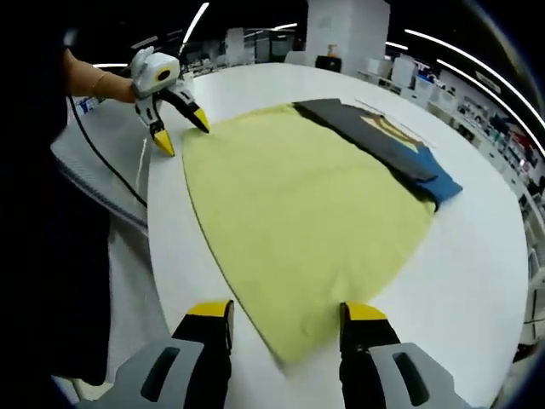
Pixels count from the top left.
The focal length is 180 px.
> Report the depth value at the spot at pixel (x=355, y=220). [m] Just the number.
0.163
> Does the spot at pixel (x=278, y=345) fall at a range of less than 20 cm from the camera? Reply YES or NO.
YES
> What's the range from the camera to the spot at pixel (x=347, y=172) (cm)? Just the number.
20.7
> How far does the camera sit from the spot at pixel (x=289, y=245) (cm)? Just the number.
14.8
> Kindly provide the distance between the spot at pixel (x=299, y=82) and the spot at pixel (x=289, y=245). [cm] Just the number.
71.4
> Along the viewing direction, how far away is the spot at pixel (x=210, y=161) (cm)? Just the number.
22.1
